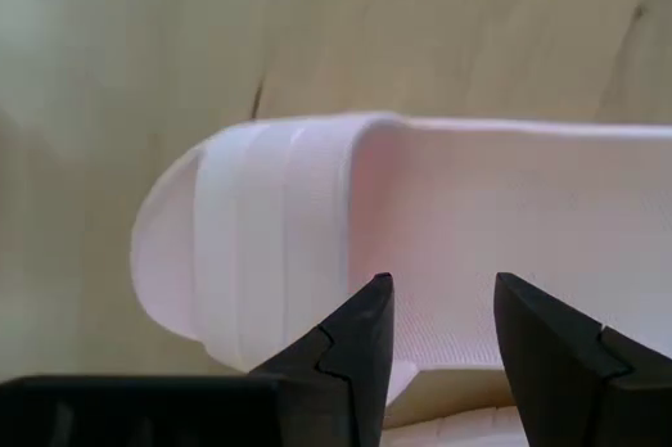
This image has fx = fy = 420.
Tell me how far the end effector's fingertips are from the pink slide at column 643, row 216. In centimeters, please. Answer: 8.9 cm
